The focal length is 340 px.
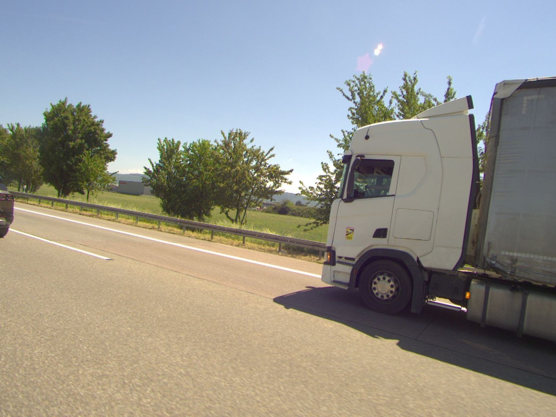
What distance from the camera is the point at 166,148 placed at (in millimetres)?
27159

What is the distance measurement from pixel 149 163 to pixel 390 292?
77.9 ft

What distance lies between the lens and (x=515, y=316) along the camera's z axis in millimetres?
5250

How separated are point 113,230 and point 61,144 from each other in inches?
962

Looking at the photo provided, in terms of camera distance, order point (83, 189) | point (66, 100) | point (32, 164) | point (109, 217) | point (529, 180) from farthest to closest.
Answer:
point (32, 164) > point (66, 100) > point (83, 189) > point (109, 217) > point (529, 180)

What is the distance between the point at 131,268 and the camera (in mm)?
7587

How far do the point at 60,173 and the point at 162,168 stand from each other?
15216 mm

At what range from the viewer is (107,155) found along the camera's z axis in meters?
36.8

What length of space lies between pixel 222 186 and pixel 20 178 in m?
32.2

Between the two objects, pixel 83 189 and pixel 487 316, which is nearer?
pixel 487 316

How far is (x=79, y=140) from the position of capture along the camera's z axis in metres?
33.9

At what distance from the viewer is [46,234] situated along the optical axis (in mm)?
11328

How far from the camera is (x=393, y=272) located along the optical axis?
20.3 feet

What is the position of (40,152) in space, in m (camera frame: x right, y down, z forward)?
(-23.39, -5.28, 34.47)

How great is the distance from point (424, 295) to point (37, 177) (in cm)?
4215

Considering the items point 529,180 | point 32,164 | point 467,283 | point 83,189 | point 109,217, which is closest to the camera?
point 529,180

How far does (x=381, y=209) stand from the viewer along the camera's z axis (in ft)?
21.3

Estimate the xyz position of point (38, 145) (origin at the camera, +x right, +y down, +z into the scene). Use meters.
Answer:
(-24.33, -6.16, 35.50)

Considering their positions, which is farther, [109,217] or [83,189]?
[83,189]

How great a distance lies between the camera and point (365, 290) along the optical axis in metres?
6.50

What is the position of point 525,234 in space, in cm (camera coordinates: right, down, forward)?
(386, 39, 526)

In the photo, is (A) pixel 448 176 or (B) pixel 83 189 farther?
(B) pixel 83 189

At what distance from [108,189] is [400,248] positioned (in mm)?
36088
